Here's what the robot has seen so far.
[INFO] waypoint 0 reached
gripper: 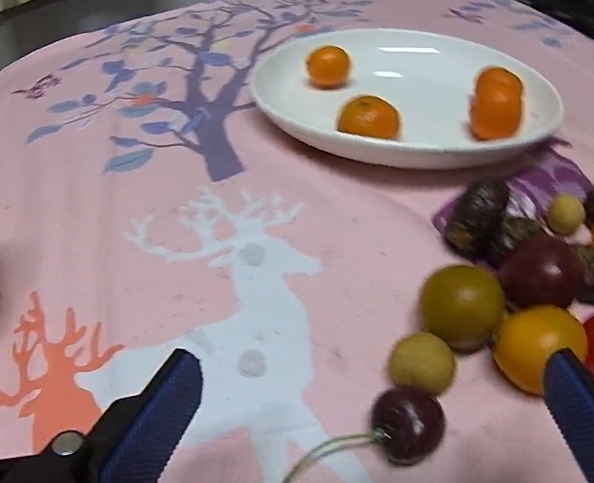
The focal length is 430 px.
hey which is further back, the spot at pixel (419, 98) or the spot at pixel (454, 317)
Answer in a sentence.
In terms of distance to the camera, between the spot at pixel (419, 98) and the spot at pixel (454, 317) the larger belongs to the spot at pixel (419, 98).
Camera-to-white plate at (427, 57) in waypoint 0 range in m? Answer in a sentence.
In camera coordinates, the white plate at (427, 57) in waypoint 0 has a depth of 0.396 metres.
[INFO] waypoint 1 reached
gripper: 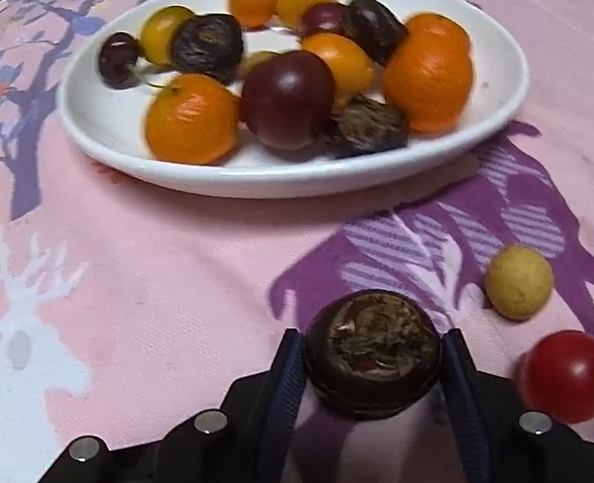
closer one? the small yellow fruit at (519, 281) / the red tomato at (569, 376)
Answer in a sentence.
The nearer to the camera, of the small yellow fruit at (519, 281) and the red tomato at (569, 376), is the red tomato.
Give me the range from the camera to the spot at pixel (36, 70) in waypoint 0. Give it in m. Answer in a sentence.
The spot at pixel (36, 70) in waypoint 0 appears at a camera distance of 0.500 metres.
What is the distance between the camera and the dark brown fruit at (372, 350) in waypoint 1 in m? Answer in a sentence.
The camera sees the dark brown fruit at (372, 350) in waypoint 1 at a depth of 0.105 metres.
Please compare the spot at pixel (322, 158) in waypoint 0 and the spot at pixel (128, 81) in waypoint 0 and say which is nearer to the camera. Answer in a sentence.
In the comparison between the spot at pixel (322, 158) in waypoint 0 and the spot at pixel (128, 81) in waypoint 0, the closer to the camera is the spot at pixel (322, 158) in waypoint 0.
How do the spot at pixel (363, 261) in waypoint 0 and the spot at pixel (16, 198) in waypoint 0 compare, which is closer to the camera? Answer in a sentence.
Of the spot at pixel (363, 261) in waypoint 0 and the spot at pixel (16, 198) in waypoint 0, nearest the camera position is the spot at pixel (363, 261) in waypoint 0.
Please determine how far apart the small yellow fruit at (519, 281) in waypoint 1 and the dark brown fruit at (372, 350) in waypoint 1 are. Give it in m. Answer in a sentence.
The small yellow fruit at (519, 281) in waypoint 1 and the dark brown fruit at (372, 350) in waypoint 1 sit about 0.057 metres from each other.
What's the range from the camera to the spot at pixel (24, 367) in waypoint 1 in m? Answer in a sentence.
Relative to the camera, the spot at pixel (24, 367) in waypoint 1 sits at a depth of 0.133 metres.
